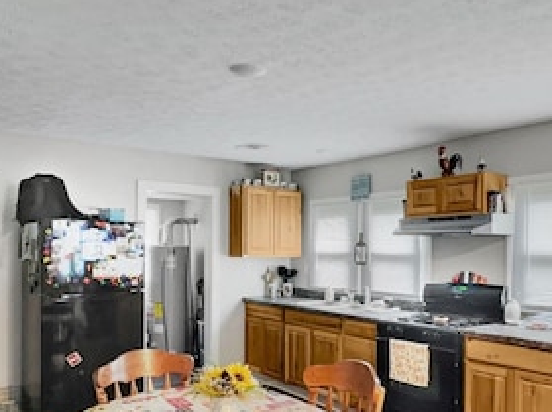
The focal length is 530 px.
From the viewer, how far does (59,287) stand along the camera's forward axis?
157 inches

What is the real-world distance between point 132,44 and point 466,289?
2861 millimetres

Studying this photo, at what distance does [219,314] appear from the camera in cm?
548

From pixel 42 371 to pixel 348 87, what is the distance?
9.53 ft

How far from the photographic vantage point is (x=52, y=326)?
3.93m

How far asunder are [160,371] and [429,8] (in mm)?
2041

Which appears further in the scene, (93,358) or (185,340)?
(185,340)

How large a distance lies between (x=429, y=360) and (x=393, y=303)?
125cm

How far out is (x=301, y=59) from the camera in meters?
2.73

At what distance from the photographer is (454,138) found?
4.28 meters

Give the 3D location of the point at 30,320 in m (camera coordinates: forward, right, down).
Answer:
(4.23, -1.86, 0.92)

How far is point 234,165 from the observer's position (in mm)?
5759

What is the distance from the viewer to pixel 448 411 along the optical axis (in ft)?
11.0

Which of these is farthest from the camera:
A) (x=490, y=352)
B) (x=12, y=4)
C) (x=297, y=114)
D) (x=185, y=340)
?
(x=185, y=340)

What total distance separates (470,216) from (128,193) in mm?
3027

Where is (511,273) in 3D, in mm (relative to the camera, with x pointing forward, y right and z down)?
(3782, 1781, 518)

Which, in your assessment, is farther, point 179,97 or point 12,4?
point 179,97

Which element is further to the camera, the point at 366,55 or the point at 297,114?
the point at 297,114

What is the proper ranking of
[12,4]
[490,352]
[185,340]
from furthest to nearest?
1. [185,340]
2. [490,352]
3. [12,4]

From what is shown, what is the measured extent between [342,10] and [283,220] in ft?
11.9

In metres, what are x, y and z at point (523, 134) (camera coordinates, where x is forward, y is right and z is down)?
(3.82, 1.83, -0.51)

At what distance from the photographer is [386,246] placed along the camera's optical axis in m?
4.93

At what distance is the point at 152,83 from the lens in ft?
10.4
